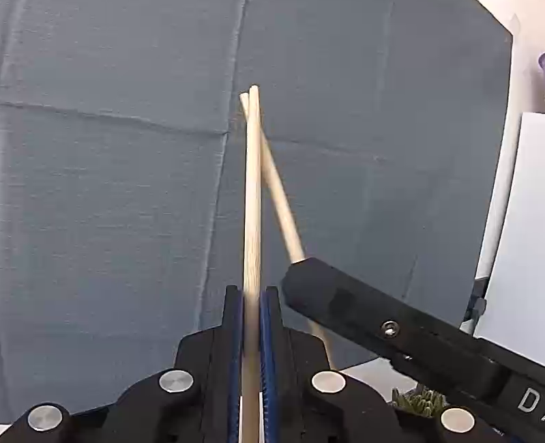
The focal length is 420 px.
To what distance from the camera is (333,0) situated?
1.382 ft

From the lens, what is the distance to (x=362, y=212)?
0.525 meters

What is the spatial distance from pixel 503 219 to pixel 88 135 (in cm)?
81.8

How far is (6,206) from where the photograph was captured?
287mm

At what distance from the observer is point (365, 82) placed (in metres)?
0.478

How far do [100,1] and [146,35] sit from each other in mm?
51

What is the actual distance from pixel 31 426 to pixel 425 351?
0.103m

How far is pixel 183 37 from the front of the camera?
0.340 meters

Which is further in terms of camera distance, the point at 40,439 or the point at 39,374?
the point at 39,374

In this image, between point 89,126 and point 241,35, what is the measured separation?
16.7cm

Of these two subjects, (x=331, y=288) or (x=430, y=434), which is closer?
(x=430, y=434)

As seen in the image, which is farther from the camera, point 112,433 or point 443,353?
point 443,353

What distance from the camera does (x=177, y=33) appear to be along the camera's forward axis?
33.5 cm

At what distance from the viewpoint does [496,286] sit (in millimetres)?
811

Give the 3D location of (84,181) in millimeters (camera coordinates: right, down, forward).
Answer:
(-155, -31, 321)

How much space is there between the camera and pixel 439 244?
0.661 metres

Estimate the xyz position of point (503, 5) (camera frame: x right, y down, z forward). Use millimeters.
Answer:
(457, -409, 648)

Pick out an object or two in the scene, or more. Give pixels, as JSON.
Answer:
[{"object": "upright chopstick", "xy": [250, 229]}]
